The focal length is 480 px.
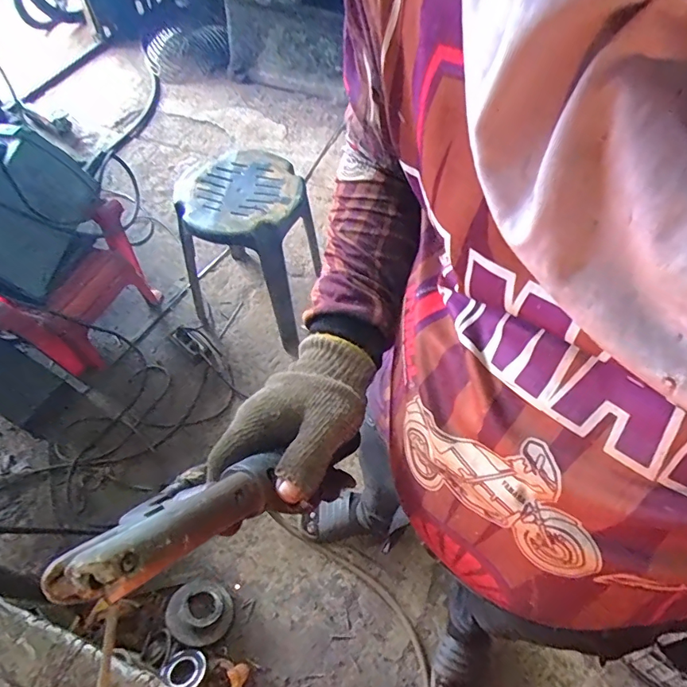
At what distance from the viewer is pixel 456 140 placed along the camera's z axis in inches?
8.42

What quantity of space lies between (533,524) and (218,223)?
3.365 ft

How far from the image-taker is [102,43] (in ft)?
6.856

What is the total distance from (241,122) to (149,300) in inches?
38.82

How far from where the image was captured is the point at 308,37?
1.906 m

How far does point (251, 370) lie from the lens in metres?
1.426

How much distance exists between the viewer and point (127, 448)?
1265 millimetres

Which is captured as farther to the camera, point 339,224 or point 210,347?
point 210,347

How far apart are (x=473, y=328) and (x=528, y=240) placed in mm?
91

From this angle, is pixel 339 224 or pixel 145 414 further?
pixel 145 414

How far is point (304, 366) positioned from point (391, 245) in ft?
0.390

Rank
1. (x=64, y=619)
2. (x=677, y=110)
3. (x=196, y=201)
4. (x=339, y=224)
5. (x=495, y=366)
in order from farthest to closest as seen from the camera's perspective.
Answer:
1. (x=196, y=201)
2. (x=64, y=619)
3. (x=339, y=224)
4. (x=495, y=366)
5. (x=677, y=110)

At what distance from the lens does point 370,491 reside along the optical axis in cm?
60.5

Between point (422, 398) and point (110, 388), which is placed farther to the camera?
point (110, 388)

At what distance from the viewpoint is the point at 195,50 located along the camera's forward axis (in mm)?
2091

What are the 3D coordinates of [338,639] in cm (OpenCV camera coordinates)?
(-1.1, 65.4, 105.2)

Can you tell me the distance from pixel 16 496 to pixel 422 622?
1.024 meters

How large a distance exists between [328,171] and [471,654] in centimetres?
163.8

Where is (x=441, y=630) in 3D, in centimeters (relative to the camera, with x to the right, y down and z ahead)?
(21.6, 63.3, 104.9)

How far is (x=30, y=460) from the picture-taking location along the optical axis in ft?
4.033

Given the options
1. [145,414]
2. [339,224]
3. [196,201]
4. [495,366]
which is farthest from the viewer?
[145,414]

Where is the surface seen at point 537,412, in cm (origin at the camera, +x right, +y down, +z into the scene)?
(9.6, 3.4, 23.4)

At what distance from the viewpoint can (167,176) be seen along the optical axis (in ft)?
5.914
